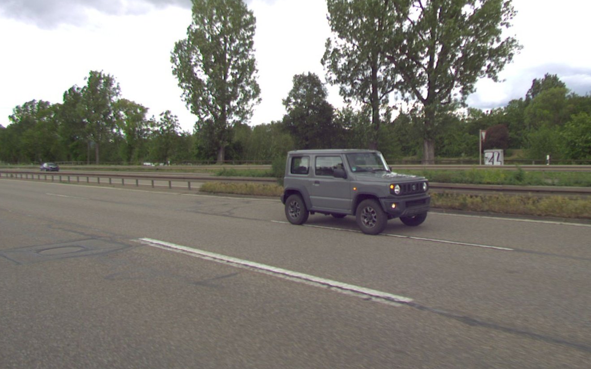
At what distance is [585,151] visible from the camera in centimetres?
2944

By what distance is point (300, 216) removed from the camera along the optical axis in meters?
11.0

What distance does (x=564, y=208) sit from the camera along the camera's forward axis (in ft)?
32.1

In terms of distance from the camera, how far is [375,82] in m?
41.1

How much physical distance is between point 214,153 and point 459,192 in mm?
54010

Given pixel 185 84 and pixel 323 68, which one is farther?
pixel 185 84

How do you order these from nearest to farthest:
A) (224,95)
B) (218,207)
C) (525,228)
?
(525,228) < (218,207) < (224,95)

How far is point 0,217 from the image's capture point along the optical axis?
12.3 metres

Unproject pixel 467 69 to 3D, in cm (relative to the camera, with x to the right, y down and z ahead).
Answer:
(1378, -897, 3411)

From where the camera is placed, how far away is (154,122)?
76.4m

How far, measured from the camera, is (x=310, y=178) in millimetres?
9897

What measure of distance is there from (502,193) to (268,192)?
19.3ft

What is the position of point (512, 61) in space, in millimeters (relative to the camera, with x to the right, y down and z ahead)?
(16859, -9270, 32727)

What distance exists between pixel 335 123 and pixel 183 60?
2119 centimetres

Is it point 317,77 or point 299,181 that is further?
point 317,77

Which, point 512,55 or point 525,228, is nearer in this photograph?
point 525,228

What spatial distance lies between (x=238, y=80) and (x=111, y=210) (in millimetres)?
48443

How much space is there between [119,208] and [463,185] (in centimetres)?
1014

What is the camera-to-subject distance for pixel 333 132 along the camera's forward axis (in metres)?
48.8

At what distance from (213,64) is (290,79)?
12.2m

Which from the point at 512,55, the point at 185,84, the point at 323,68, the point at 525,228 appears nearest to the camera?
the point at 525,228

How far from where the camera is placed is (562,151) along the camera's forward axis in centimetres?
3118

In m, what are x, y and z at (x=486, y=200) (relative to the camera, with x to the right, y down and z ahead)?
(4.96, 0.42, 11.26)
